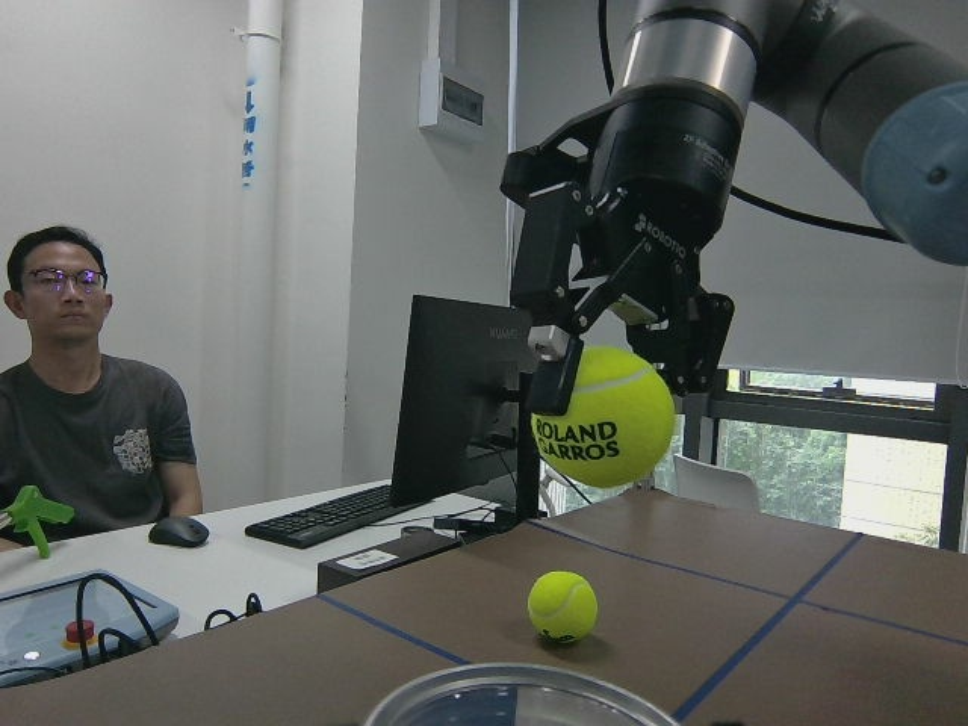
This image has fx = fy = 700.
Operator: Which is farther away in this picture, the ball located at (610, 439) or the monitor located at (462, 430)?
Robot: I'd go with the monitor.
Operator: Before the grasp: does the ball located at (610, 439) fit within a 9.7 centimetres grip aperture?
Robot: yes
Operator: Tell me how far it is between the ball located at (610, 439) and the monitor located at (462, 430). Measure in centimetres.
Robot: Around 84.9 centimetres.
